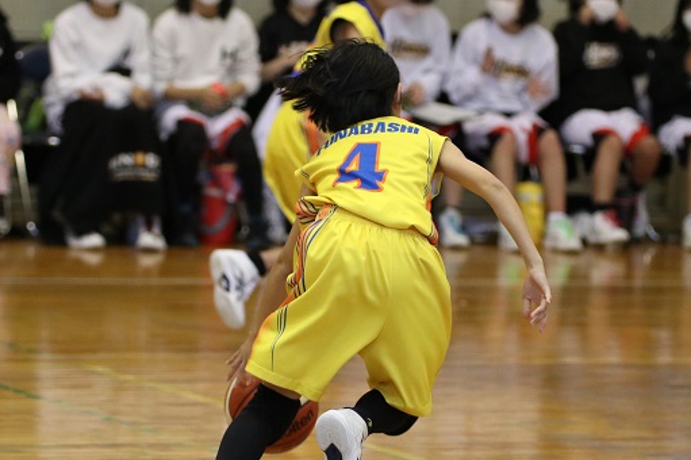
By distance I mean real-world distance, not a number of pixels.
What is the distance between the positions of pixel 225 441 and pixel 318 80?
851 mm

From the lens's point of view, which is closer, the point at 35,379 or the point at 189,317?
the point at 35,379

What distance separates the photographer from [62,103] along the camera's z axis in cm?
1946

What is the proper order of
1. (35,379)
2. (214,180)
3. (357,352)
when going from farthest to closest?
(214,180) > (35,379) > (357,352)

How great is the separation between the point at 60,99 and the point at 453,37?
346 cm

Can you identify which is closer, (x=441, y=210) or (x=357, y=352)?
(x=357, y=352)

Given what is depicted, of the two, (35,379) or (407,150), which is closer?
(407,150)

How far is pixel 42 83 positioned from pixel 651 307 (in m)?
5.56

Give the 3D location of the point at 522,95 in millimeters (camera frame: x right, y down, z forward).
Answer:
(1014, -770, 21017)

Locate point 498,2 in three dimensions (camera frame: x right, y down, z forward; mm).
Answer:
(869, -1296, 20879)

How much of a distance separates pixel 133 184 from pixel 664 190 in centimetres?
547

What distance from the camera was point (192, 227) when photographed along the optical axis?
1971 cm

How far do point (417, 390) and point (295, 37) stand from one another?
1330cm

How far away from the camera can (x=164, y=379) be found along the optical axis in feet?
36.7

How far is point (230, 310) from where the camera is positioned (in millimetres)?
12203

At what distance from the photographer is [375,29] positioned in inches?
437

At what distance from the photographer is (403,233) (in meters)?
7.32

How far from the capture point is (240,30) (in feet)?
66.2

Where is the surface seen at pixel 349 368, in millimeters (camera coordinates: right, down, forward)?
(13, 451, 11936)

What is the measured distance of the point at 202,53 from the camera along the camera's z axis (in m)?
20.1

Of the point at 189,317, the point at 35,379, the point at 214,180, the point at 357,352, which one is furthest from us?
the point at 214,180

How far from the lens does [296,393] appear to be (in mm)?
7151

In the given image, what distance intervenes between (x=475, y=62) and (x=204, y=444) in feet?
39.1
